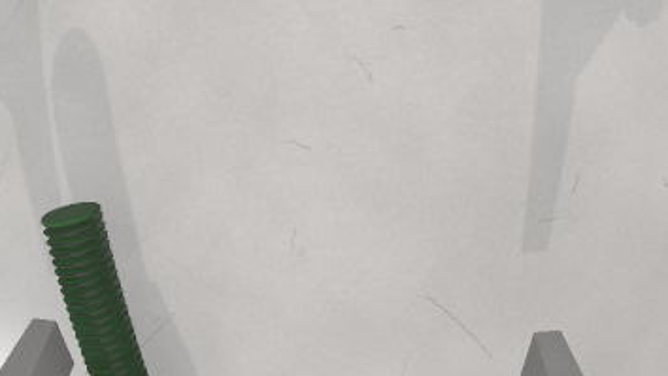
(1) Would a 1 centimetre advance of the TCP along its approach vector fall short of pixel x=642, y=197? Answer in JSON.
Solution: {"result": true}
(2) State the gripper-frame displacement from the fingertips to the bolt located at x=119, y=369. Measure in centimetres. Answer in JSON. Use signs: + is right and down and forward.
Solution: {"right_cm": -3.2, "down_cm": 0.1, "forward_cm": -0.4}
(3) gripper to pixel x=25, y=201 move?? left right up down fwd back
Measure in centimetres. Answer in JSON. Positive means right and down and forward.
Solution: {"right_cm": -5.4, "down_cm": -2.3, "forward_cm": 1.7}
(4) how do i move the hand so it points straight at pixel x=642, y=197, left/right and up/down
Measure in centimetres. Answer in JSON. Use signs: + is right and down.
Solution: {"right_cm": 7.2, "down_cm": -2.0}
